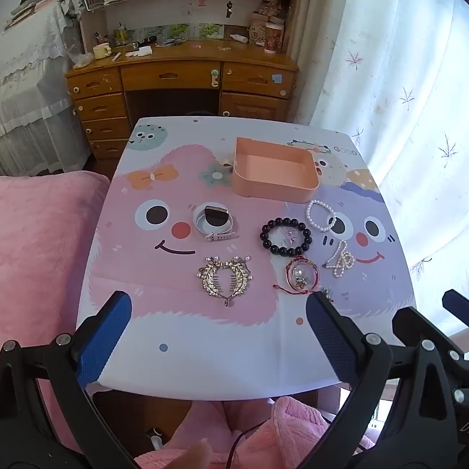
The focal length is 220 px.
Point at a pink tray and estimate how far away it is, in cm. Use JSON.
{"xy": [268, 170], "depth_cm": 48.2}
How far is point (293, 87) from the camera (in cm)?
87.2
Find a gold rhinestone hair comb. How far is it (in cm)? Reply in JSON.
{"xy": [240, 272], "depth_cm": 35.7}
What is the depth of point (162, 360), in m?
0.279
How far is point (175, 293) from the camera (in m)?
0.335
